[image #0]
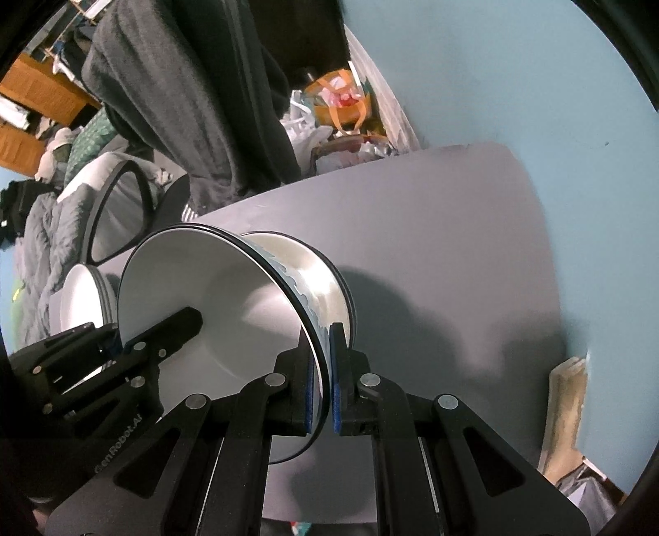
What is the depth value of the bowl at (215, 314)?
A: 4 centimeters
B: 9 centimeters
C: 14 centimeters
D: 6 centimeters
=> C
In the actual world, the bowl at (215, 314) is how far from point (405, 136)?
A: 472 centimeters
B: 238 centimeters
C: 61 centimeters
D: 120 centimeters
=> C
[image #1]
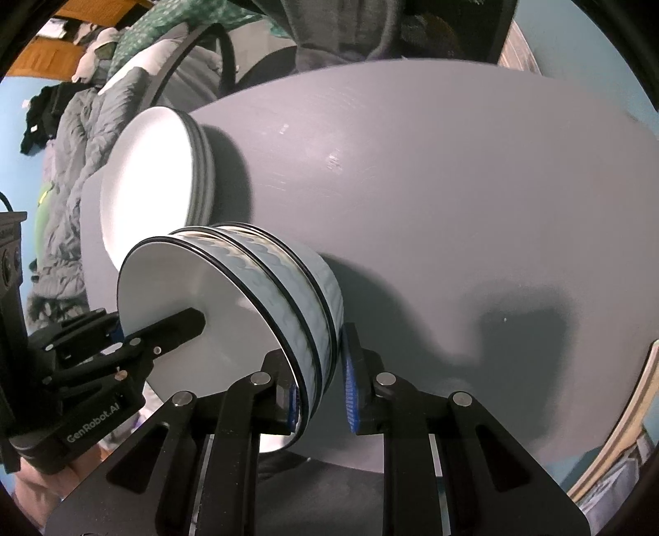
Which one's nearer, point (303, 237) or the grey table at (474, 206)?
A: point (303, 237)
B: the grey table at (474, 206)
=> B
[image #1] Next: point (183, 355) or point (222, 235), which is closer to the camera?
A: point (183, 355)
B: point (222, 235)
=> B
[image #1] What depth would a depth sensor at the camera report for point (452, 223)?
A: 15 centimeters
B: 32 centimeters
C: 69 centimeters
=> A
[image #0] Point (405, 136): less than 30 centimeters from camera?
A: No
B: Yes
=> A
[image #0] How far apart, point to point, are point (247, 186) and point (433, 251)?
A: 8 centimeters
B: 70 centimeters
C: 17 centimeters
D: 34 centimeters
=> D
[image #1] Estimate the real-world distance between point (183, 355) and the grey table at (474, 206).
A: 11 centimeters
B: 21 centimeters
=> B
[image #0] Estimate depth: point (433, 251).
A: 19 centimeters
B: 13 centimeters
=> A
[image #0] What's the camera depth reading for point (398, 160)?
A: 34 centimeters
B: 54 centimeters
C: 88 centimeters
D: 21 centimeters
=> D
